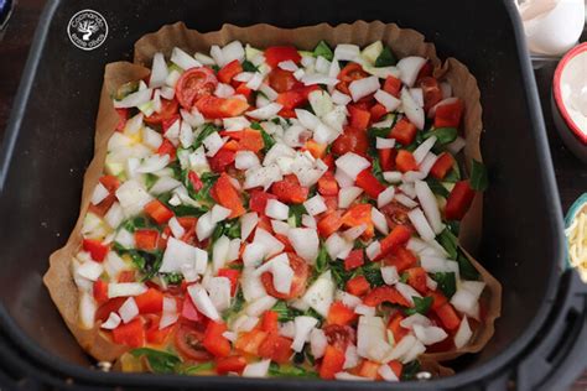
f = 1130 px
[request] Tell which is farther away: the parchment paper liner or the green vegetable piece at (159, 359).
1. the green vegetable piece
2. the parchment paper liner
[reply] 2. the parchment paper liner
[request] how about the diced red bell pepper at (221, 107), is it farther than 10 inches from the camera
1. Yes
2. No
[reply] 1. Yes
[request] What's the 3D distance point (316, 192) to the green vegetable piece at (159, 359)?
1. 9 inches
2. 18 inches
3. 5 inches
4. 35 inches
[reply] 3. 5 inches
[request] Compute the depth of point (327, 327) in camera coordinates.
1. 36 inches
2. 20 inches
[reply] 2. 20 inches
